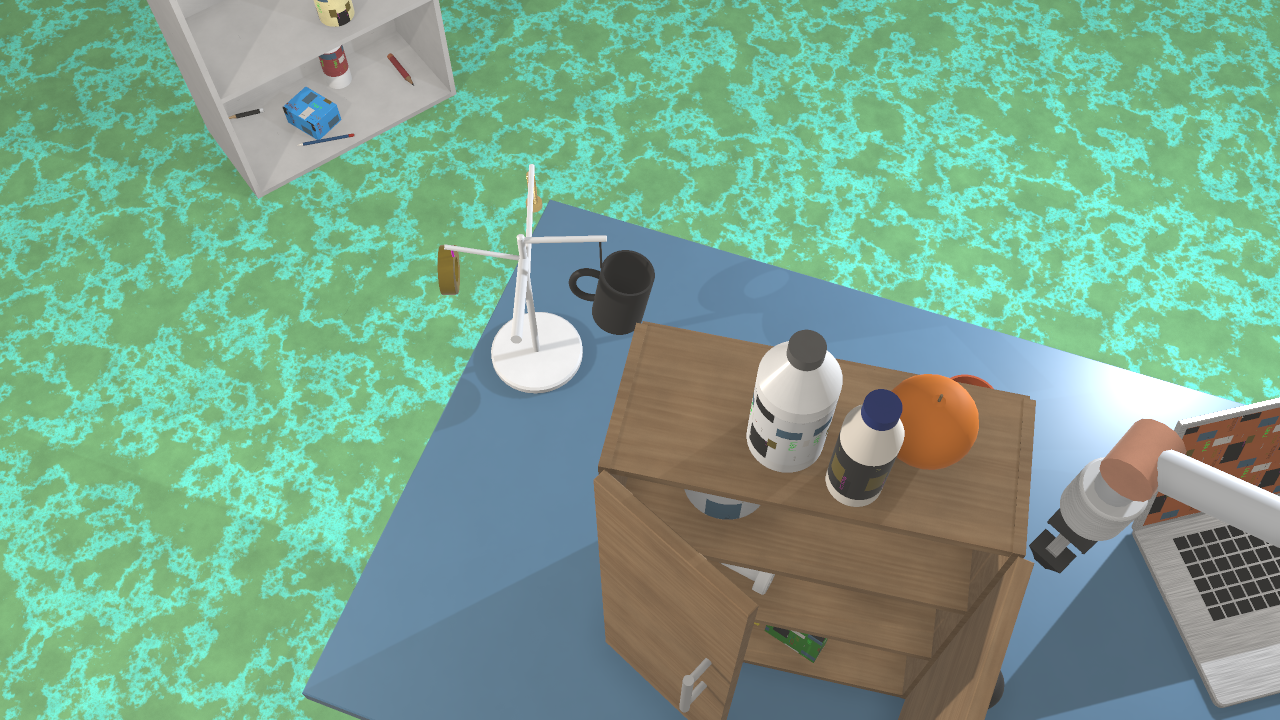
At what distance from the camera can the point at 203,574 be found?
7.186 feet

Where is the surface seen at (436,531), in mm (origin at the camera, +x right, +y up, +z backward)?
(-263, -222, -1524)

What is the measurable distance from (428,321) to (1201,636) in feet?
5.188

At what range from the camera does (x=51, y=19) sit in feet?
9.517

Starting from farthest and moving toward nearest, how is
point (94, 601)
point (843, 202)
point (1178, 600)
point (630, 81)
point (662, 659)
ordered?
point (630, 81) → point (843, 202) → point (94, 601) → point (1178, 600) → point (662, 659)

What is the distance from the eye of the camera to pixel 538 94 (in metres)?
2.783

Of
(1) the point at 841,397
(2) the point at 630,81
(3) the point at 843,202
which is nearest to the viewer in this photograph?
(1) the point at 841,397

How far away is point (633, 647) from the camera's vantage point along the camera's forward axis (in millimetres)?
1357

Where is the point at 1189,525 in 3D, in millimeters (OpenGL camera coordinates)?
(708, -213, -1519)

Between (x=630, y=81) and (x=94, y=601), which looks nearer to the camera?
(x=94, y=601)

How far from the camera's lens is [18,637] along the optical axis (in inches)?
83.86

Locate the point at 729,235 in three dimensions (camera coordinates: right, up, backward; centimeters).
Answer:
(19.6, 27.3, -258.0)

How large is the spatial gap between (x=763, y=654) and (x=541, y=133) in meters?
1.607

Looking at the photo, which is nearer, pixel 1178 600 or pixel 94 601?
pixel 1178 600

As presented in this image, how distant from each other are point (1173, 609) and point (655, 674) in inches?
25.74

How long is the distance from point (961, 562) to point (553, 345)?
0.692 meters

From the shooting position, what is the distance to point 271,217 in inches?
102.41

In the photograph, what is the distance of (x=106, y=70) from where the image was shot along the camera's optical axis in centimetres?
281.7

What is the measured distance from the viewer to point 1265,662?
4.692 feet

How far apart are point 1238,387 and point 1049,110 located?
0.782 m

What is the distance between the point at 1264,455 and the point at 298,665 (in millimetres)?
1585

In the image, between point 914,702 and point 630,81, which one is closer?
point 914,702

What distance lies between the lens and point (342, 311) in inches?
97.61
